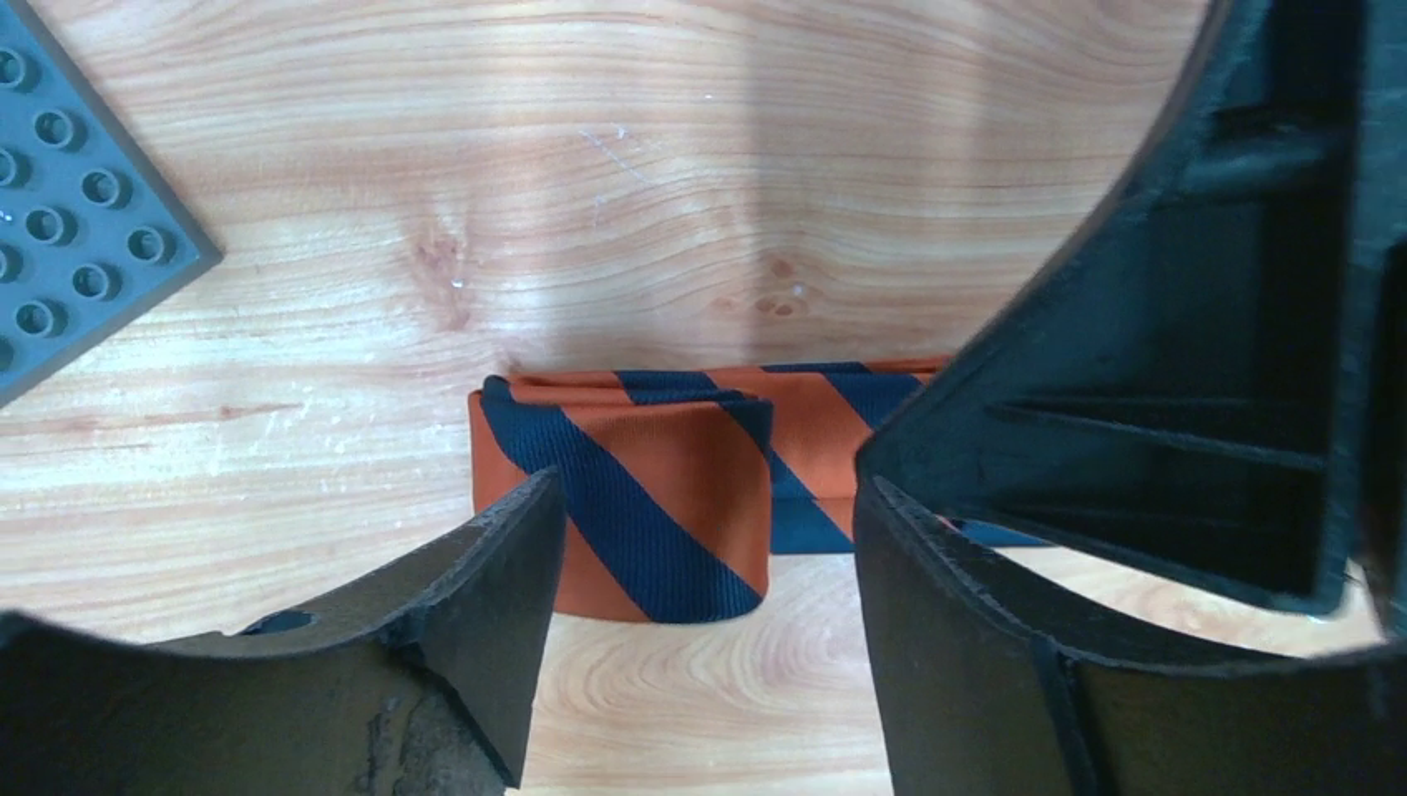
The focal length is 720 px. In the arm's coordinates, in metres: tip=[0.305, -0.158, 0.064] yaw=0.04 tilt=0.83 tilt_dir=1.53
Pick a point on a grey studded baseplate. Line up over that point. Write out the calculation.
Grey studded baseplate: at (105, 244)
Where the gripper would land: (709, 487)
Gap right in the image ~ -0.146 m
Gap up in the image ~ 0.054 m
Image right, in the arm's axes = (cos(yaw), sin(yaw)) = (cos(0.04), sin(0.04)) = (0.999, 0.040)
Image up, in the arm's axes = (-sin(yaw), cos(yaw)) = (-0.040, 0.999)
Move = gap right * image right + gap up * image up = -0.146 * (0.999, 0.040) + 0.054 * (-0.040, 0.999) = (-0.148, 0.048) m
Goal = tip + move = (0.305, -0.158) + (-0.148, 0.048) = (0.157, -0.110) m
Length of the move = sqrt((-0.148)**2 + 0.048**2) = 0.156 m
Lined up to begin with (within 0.02 m)? 0.156 >= 0.02, so no
